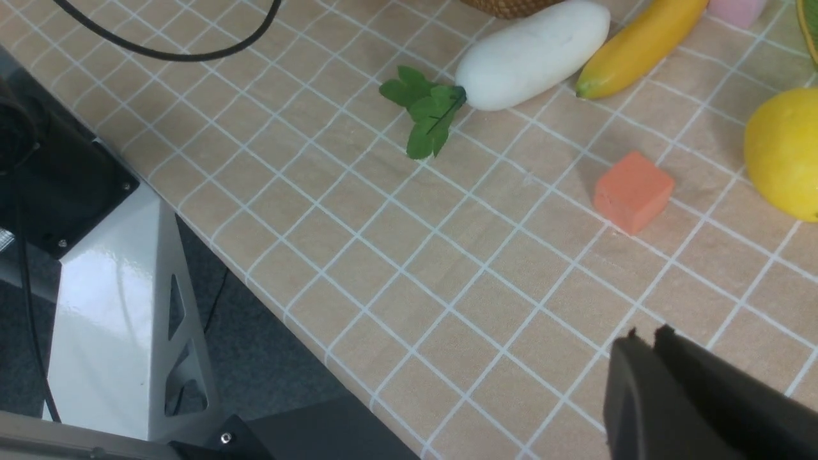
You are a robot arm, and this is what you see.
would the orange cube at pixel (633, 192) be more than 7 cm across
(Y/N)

N.

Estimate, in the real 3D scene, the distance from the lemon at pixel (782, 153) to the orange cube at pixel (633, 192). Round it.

9 cm.

